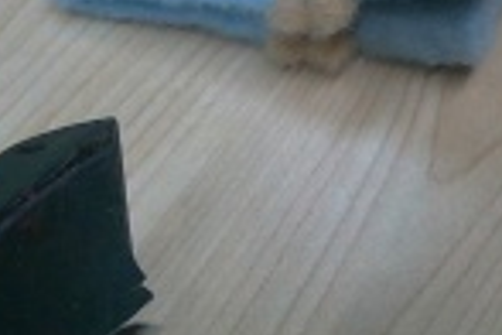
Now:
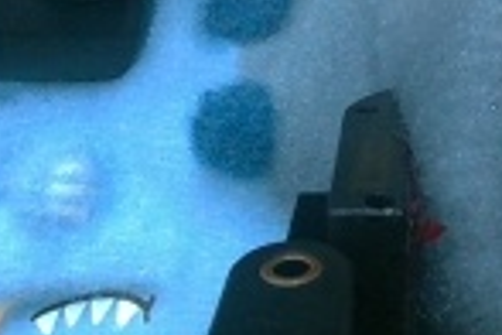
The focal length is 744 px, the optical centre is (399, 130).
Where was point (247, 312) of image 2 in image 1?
on the gripper
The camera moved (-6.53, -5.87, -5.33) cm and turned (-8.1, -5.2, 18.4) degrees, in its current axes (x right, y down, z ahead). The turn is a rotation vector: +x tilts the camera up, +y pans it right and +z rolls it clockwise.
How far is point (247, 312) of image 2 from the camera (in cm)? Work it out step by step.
Match in image 1: it moves with the camera, so can't triangulate
Estimated depth ~ 5.6 cm
